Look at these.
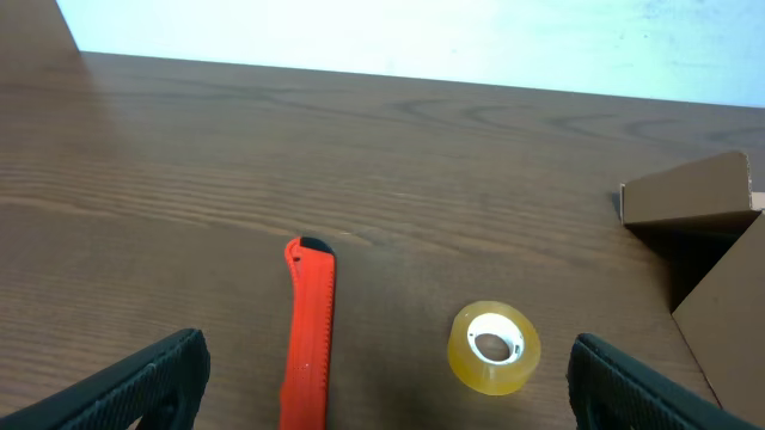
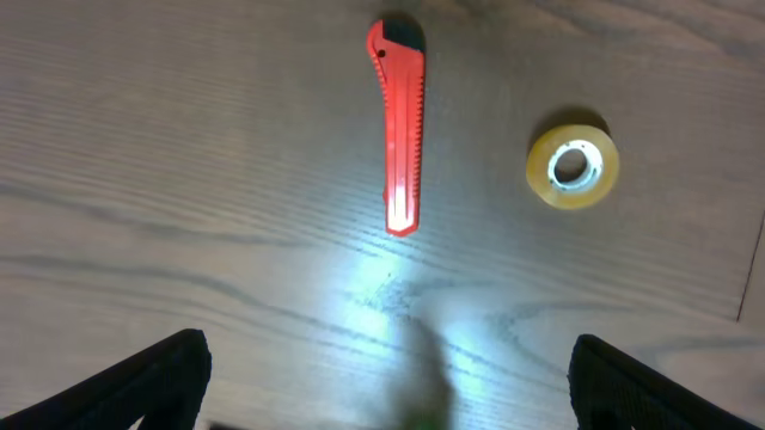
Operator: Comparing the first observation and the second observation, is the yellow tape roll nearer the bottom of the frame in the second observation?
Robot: no
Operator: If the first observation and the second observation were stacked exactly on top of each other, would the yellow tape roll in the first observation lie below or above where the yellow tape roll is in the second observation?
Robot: below
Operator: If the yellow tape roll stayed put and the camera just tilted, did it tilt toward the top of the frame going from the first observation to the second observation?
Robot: no
